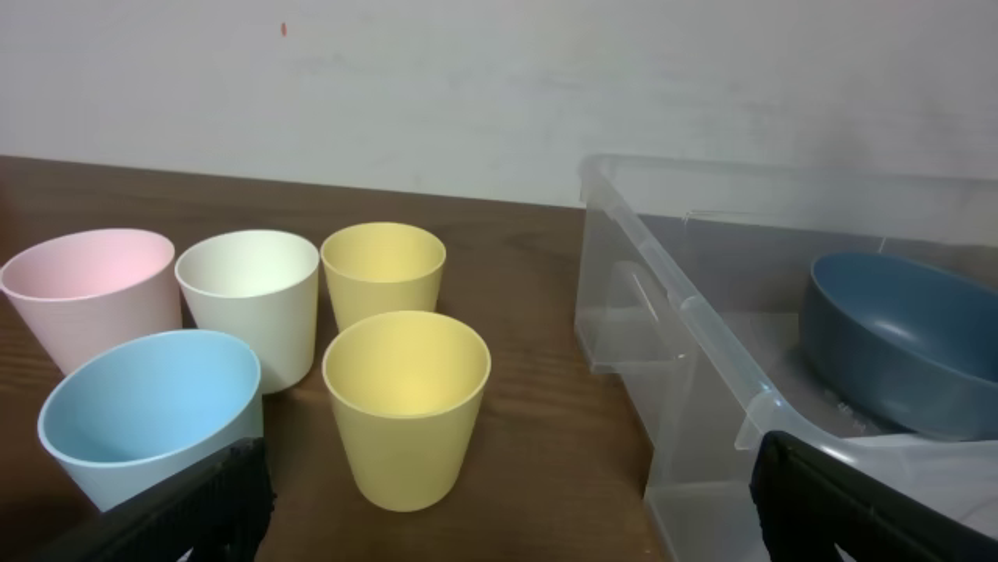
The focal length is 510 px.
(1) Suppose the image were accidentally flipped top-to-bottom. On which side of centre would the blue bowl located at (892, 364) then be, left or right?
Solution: right
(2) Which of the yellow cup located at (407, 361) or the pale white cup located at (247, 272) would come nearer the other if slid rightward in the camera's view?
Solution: the pale white cup
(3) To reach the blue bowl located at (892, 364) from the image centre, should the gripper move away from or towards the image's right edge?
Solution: towards
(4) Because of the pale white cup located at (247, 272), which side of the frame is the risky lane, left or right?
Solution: left
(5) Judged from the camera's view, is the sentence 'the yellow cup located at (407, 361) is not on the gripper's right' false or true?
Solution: true
